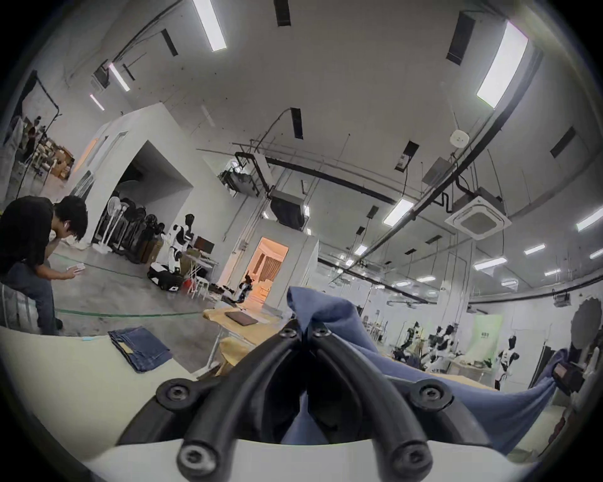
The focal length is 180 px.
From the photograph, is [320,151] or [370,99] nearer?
[370,99]

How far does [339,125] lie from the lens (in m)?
4.090

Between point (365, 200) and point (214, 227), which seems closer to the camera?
point (214, 227)

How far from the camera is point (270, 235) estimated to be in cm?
664.3

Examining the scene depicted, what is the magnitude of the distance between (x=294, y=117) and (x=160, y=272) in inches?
200.78

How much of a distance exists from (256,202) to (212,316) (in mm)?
5458

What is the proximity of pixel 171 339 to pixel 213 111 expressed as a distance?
7.017m

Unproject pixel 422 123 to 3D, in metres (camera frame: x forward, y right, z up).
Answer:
(2.885, 2.753, 2.710)

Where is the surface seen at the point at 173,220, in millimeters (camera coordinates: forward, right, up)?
(3884, -3342, 543)

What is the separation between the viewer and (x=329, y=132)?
4458 millimetres

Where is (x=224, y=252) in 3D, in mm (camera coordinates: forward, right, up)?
(5701, -2630, -381)

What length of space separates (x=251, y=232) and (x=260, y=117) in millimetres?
4036

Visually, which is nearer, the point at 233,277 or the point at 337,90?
the point at 337,90

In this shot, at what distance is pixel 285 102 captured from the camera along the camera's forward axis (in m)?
3.928

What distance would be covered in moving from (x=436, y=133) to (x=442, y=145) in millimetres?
398

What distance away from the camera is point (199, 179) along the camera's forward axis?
4.245 metres

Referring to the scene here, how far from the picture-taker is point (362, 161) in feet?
16.330

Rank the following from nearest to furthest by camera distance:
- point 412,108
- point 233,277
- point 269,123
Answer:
point 412,108 < point 269,123 < point 233,277

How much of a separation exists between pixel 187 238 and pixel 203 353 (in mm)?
2297

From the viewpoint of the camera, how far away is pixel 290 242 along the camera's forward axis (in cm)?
653.5

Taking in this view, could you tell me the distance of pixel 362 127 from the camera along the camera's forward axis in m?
3.860

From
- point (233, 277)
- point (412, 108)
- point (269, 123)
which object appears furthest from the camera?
point (233, 277)

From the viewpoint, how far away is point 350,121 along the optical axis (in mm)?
3836
